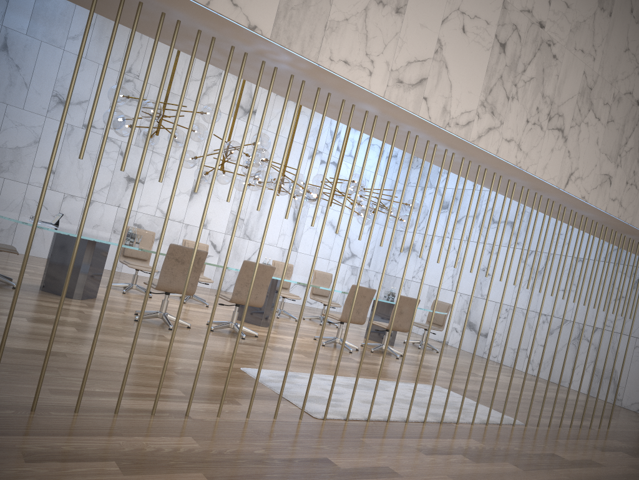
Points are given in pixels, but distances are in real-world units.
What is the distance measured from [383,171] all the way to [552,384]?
6.76 m

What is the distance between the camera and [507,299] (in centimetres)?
1203

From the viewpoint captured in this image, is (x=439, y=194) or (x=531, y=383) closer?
(x=531, y=383)

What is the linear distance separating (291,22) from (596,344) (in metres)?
9.27

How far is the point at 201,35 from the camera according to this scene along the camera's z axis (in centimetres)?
370

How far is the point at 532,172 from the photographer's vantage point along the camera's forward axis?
17.0 feet

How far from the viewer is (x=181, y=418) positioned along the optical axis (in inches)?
144

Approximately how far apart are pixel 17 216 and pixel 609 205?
6.95 metres

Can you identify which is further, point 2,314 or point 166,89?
point 166,89

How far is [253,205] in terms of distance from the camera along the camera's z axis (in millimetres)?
12557

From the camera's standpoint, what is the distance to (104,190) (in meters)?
10.7

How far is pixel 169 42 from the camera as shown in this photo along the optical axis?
4026mm

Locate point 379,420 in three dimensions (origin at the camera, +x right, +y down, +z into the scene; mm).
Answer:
(521, 1578, 4835)

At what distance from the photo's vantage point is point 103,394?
3760 mm

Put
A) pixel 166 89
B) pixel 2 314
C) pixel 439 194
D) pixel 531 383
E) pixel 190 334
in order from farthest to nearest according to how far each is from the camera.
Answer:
pixel 439 194, pixel 166 89, pixel 531 383, pixel 190 334, pixel 2 314

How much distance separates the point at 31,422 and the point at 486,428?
4.23 meters

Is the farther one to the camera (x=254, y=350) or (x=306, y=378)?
(x=254, y=350)

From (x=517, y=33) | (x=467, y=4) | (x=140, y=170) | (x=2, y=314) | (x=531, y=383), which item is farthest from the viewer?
(x=531, y=383)

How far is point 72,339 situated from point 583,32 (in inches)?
222

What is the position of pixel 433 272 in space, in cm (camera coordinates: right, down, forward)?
(285, 82, 1384)

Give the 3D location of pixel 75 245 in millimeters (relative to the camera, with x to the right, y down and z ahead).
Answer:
(-1412, 34, 3198)

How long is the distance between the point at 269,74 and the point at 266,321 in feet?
16.7

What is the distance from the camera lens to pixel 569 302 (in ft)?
35.8
